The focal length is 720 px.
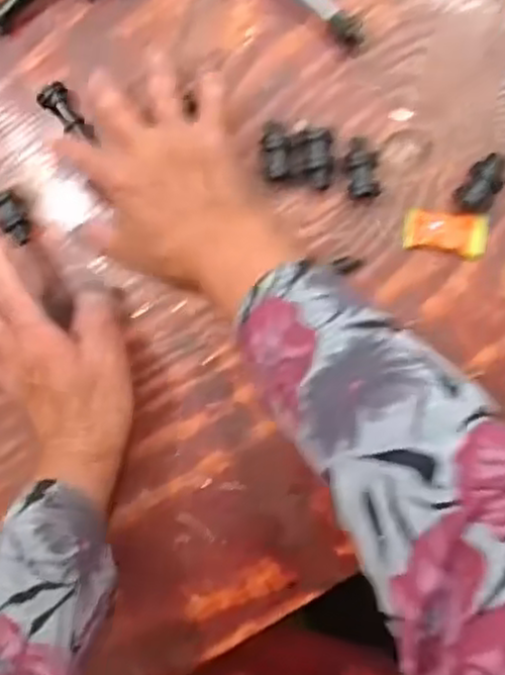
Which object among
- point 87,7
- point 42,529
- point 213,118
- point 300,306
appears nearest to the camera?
point 300,306

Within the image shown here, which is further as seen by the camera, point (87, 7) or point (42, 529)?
point (87, 7)

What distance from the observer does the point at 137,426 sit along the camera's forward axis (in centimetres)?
48.3

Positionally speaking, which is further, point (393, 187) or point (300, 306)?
point (393, 187)

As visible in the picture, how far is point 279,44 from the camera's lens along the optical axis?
0.472 m

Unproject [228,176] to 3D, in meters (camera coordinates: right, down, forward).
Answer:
(-0.014, -0.095, 0.419)

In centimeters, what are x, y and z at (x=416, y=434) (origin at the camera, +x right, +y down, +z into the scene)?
(6.2, 3.6, 27.7)

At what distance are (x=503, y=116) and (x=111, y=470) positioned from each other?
0.327 meters

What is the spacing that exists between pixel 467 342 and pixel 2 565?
0.991 feet

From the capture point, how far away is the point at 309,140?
0.455m

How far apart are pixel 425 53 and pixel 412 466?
0.302 meters

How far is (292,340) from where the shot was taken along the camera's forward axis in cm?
33.2

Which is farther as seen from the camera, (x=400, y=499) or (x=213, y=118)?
(x=213, y=118)

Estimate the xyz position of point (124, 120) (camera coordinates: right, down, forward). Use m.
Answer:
(-0.079, -0.134, 0.437)

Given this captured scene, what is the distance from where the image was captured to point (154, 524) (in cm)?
48.9

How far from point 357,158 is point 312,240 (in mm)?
59

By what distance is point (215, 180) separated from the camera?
417 mm

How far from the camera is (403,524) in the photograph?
0.268m

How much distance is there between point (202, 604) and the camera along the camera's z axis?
488 millimetres

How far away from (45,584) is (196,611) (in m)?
0.139

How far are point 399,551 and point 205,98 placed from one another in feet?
0.950

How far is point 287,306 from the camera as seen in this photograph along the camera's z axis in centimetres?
34.3

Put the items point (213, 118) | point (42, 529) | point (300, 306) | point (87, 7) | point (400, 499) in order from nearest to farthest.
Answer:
point (400, 499), point (300, 306), point (42, 529), point (213, 118), point (87, 7)
